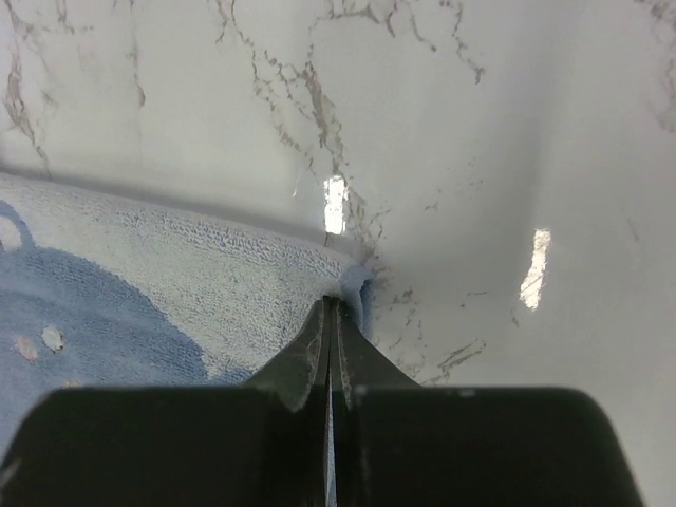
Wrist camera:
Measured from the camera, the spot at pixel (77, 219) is 18.4 cm away.
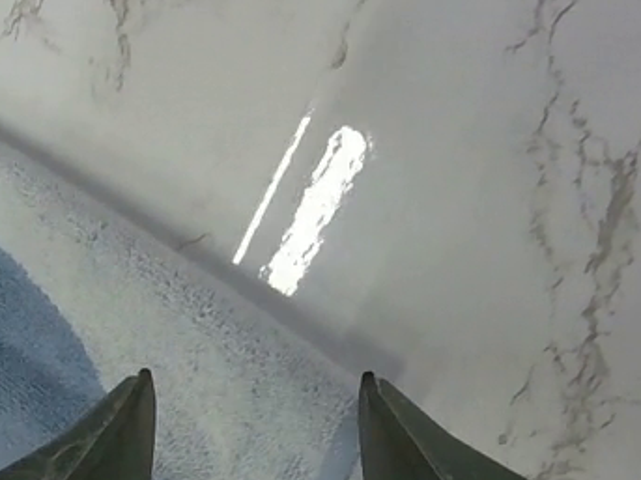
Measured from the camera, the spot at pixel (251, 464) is 20.0 cm away.
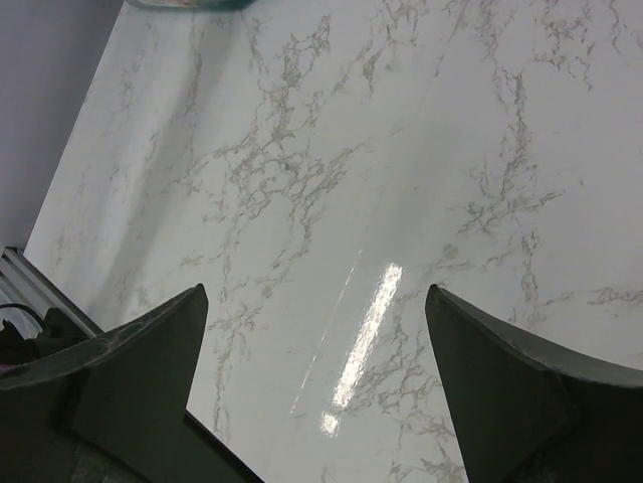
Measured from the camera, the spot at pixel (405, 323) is 34.9 cm away.
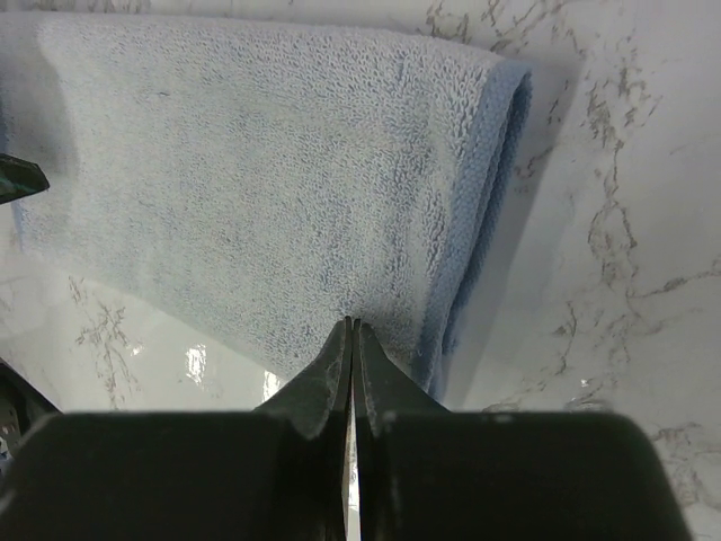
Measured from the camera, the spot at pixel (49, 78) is 20.5 cm away.
